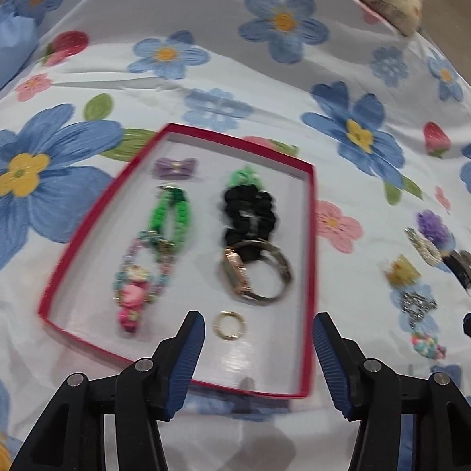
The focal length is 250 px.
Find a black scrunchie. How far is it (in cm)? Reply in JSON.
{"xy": [244, 197], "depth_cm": 26.1}
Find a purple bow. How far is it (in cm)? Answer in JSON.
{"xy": [168, 168], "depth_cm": 26.0}
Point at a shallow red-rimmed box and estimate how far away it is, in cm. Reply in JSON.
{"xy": [273, 366], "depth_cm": 18.8}
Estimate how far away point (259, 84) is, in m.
0.391
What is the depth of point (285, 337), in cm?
20.6
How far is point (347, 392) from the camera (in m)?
0.065
